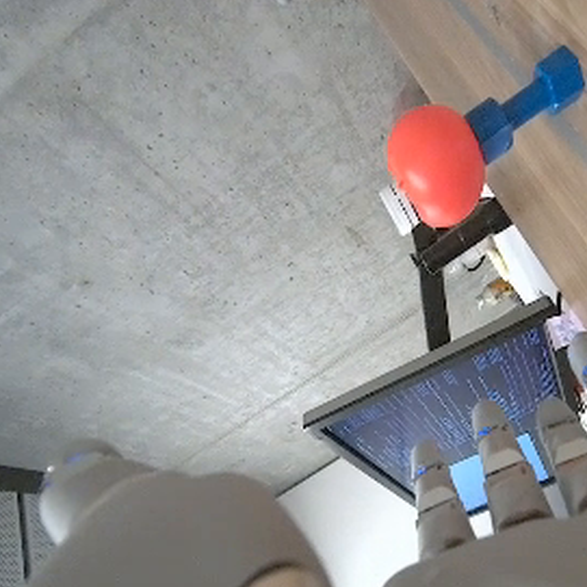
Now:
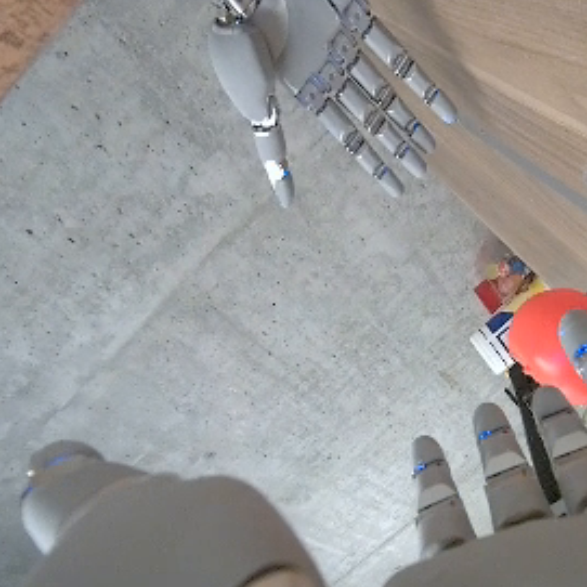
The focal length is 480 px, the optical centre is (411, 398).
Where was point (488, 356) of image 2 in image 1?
[397, 217]
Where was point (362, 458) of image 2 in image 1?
[261, 308]
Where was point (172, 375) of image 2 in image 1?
[34, 180]
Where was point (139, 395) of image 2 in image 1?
out of view
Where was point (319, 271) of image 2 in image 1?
[216, 83]
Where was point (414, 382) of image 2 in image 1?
[320, 234]
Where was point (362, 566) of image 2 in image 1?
[257, 418]
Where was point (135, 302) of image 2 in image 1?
out of view
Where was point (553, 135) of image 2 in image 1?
out of view
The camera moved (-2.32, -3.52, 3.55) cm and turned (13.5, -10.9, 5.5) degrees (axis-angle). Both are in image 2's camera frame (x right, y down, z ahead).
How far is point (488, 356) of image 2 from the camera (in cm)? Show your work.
Match in image 1: (397, 217)
Lens distortion: small, but non-square pixels can throw off triangulation
Depth by eye ≈ 110.3 cm
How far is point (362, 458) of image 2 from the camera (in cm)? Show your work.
Match in image 1: (261, 308)
Lens distortion: small, but non-square pixels can throw off triangulation
Depth by eye ≈ 145.2 cm
